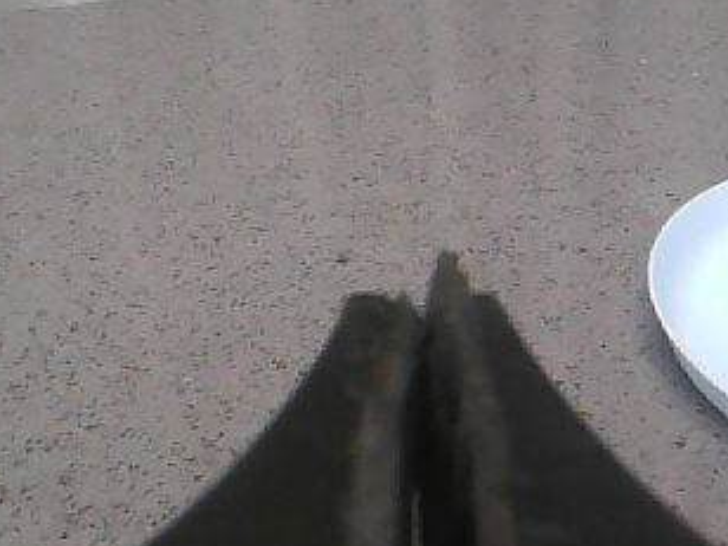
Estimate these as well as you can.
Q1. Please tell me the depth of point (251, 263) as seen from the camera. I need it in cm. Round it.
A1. 48 centimetres.

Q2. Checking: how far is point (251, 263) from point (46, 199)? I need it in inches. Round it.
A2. 5 inches.

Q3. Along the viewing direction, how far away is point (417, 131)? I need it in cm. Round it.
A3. 56 centimetres.

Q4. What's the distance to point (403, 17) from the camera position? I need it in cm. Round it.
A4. 68 centimetres.

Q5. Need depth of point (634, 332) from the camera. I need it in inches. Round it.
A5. 17 inches.

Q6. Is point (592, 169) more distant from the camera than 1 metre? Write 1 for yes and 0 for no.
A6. 0

